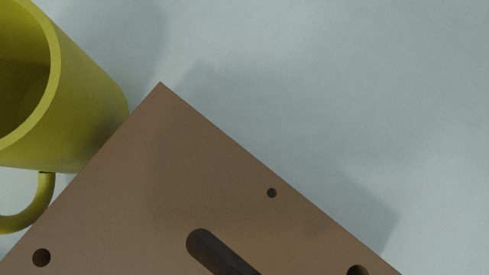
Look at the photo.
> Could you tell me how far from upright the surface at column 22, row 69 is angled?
0 deg
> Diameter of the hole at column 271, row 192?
0.6 cm
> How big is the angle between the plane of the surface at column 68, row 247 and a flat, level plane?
0 deg
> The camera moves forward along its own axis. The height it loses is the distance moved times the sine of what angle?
81 deg
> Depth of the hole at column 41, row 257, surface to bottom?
1.6 cm
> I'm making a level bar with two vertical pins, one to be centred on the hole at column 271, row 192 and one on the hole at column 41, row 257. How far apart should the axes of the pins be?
12.6 cm
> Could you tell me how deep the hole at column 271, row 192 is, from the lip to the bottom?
1.0 cm
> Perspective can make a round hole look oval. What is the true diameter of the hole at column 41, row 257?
1.0 cm
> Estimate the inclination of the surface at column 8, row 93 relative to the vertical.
0 deg
